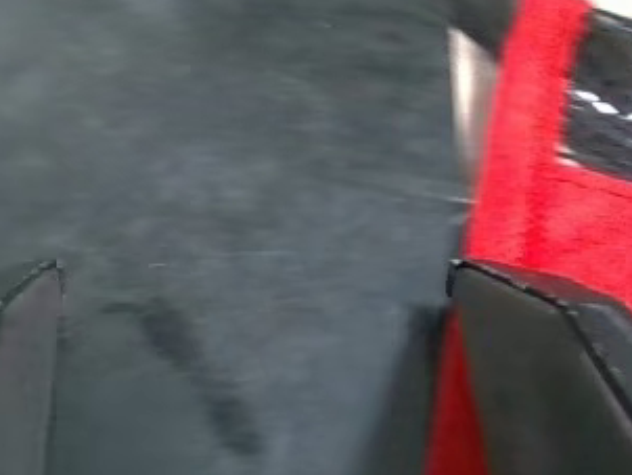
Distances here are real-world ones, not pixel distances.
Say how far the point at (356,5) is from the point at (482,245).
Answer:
Just about 2.5 inches.
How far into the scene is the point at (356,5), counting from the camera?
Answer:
It's 6.4 inches away.
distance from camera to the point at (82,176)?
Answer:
Around 5.0 inches.
